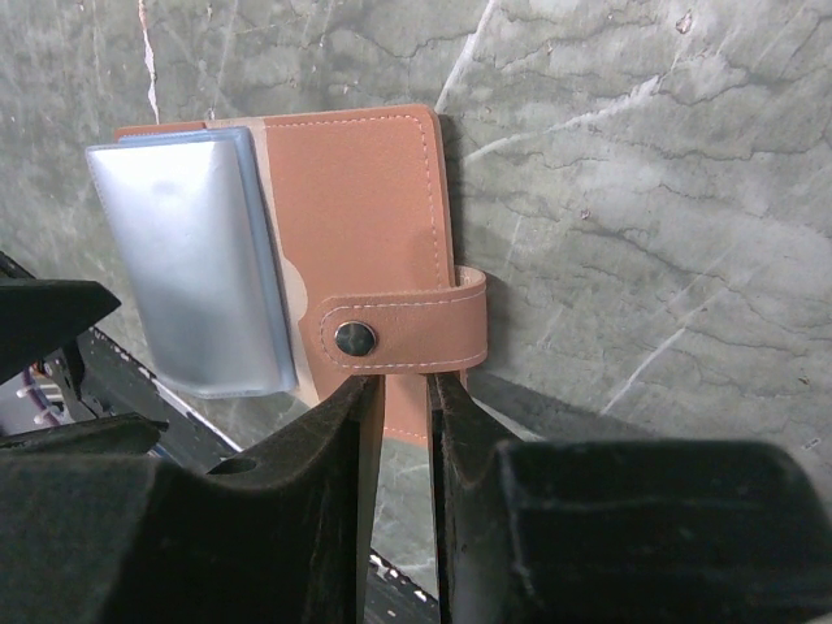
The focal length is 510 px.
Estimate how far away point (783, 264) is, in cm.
9.3
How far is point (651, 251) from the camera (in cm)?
10.6
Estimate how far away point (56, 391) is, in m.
0.42
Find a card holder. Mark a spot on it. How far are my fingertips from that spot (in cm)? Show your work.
Where the fingertips would meet: at (415, 366), depth ≈ 14.9 cm
Card holder: at (191, 241), depth ≈ 16.9 cm
Forward = object depth - fingertip depth = 16.9 - 14.9 = 2.0 cm
Right of the fingertips ≈ -7.5 cm
Down from the fingertips ≈ -3.9 cm
Straight-line distance = √(forward² + right² + down²) = √(2.0² + (-7.5)² + (-3.9)²) = 8.7 cm
